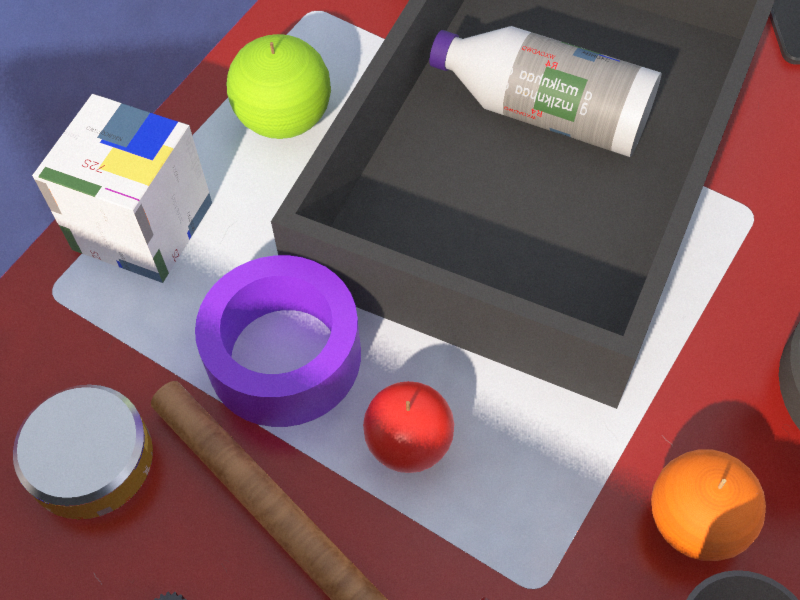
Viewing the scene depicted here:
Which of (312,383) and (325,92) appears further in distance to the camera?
(325,92)

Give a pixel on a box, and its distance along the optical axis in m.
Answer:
(125, 187), 0.708 m

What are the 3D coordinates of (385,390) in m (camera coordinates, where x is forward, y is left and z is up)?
(0.682, 0.009, -0.059)

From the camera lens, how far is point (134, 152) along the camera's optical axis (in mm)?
723

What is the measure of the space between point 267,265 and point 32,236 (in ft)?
2.01

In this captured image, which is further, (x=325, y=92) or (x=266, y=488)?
(x=325, y=92)

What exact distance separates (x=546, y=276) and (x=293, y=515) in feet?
0.85

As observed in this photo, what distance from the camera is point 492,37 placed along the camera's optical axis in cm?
81.1

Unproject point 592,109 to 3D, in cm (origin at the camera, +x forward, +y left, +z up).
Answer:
(78.5, -14.4, 14.3)

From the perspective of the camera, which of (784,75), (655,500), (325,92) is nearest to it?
(655,500)

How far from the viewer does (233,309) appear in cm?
72.8

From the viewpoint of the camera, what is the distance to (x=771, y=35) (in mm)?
896

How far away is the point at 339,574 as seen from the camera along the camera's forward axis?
2.110ft

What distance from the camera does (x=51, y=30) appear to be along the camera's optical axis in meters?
1.11

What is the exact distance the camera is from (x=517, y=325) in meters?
0.69

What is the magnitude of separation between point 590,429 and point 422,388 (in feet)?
0.41

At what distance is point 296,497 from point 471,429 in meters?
0.13

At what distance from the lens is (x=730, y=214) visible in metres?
0.80
